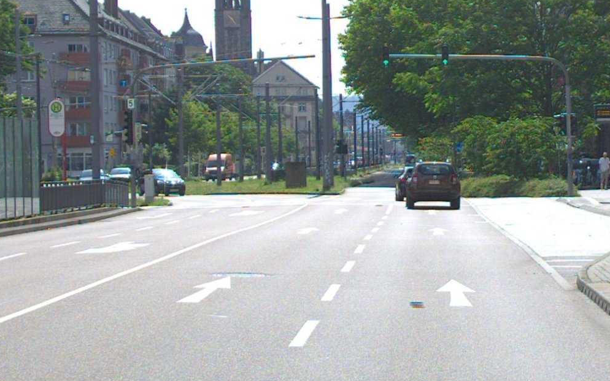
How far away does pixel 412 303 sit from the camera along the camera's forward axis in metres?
23.5

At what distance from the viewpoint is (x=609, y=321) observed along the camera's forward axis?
20.8 m

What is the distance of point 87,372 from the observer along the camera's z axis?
15.7 metres

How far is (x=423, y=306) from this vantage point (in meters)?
23.0

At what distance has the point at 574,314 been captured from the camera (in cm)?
2193

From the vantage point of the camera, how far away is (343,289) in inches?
1011

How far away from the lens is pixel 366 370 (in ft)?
52.1

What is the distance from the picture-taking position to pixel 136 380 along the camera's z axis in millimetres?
15139

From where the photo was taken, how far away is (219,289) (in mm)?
25121
